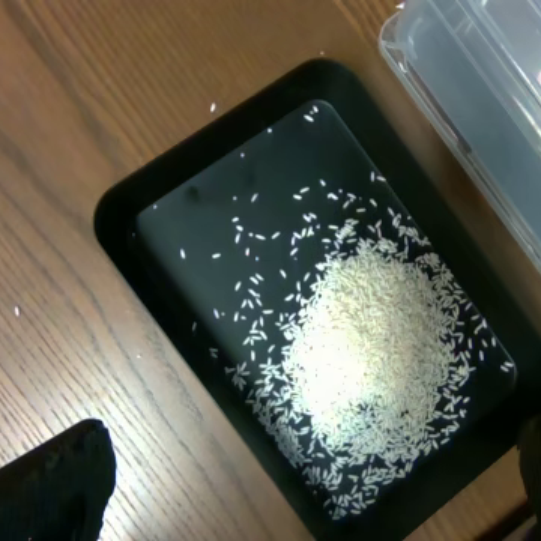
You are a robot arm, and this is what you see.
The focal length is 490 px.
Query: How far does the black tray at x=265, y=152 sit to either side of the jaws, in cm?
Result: Just about 3 cm to the left.
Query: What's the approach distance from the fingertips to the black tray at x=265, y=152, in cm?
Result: Roughly 26 cm.
